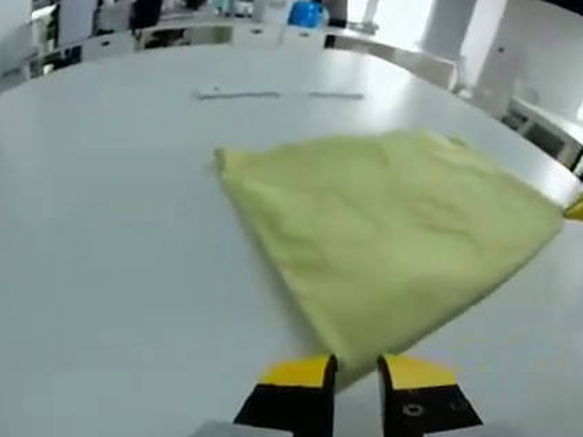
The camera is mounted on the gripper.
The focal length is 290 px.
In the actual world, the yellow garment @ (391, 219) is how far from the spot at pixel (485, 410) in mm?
Roughly 152 mm.
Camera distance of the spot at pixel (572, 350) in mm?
Approximately 125 mm.
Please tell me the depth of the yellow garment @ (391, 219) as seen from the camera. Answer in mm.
216 mm or so.
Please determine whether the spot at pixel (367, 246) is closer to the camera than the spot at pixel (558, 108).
yes
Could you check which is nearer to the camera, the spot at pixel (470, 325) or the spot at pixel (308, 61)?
The spot at pixel (470, 325) is closer.
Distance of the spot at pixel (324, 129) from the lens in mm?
About 346 mm from the camera.
